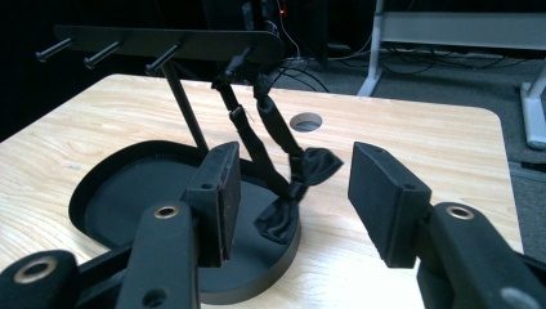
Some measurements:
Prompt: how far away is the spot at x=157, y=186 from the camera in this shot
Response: 372 millimetres

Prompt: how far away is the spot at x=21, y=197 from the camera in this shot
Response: 406 millimetres

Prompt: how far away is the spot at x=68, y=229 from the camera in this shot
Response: 345 millimetres

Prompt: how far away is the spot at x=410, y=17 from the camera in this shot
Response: 1347 millimetres

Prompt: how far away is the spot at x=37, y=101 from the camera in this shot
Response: 1002 millimetres

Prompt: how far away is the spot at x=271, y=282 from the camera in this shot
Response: 251 millimetres

